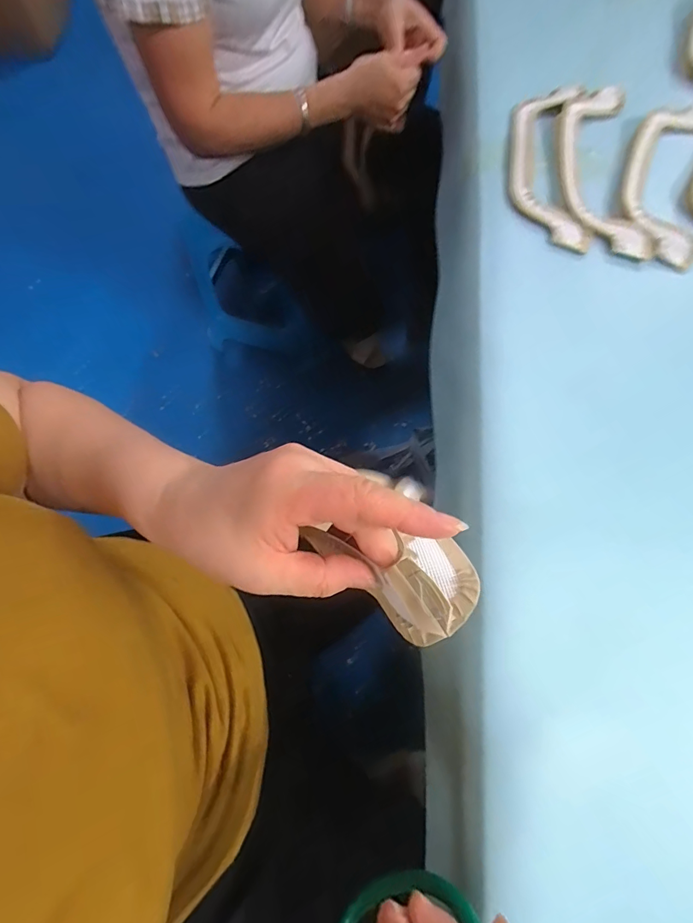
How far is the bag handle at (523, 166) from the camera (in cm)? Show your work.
Opposite edges: (558, 89), (567, 250)
Real size ≈ 18.2 cm
Size in pixels = √((567 − 558)² + (250 − 89)²) = 161 px
Focal length ≈ 420 px
Depth = focal length × real size ÷ size in pixels = 420 × 18.2 ÷ 161 = 47.5 cm
